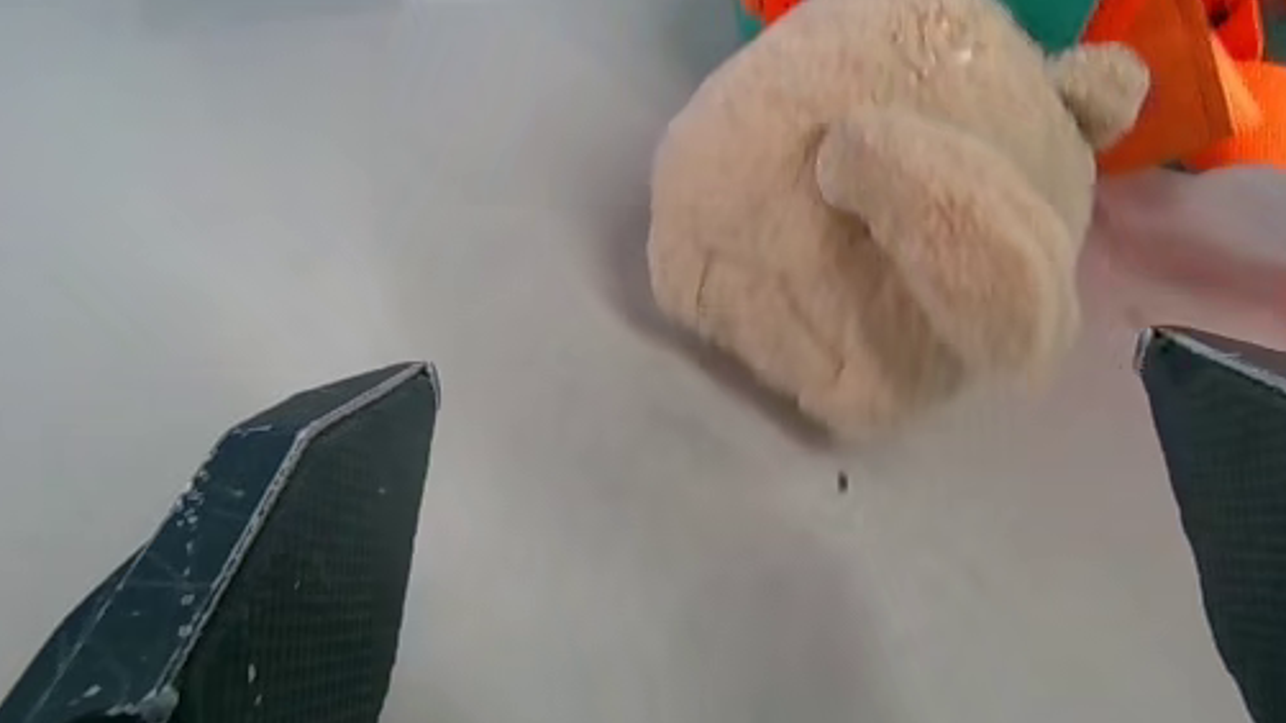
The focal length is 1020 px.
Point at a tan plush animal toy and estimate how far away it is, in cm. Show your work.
Pixel: (872, 185)
Edge pixels: (695, 95), (1074, 287)
Size in pixels = √((1074 - 695)² + (287 - 95)²) = 425 px
Physical size ≈ 6.7 cm
Depth = focal length · physical size / size in pixels = 1020 · 6.7 / 425 = 16.1 cm
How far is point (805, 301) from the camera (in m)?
0.16
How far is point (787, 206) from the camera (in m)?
0.16
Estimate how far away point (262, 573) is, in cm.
6.6
